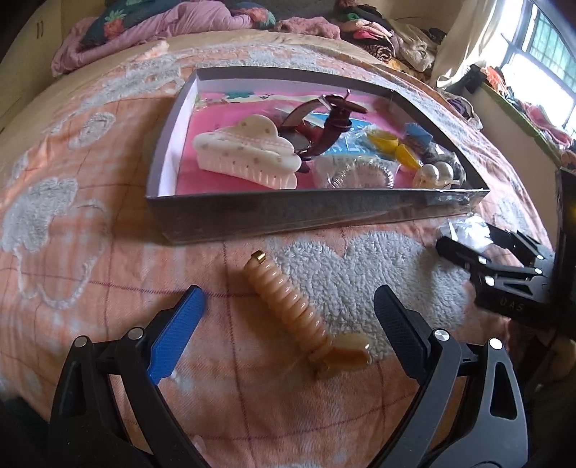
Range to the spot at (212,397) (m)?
0.081 m
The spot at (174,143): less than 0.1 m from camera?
no
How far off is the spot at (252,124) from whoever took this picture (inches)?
5.6 in
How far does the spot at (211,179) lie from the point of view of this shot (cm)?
14.8 cm
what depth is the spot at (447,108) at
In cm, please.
46.8 cm
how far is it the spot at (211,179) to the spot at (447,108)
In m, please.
0.710 m
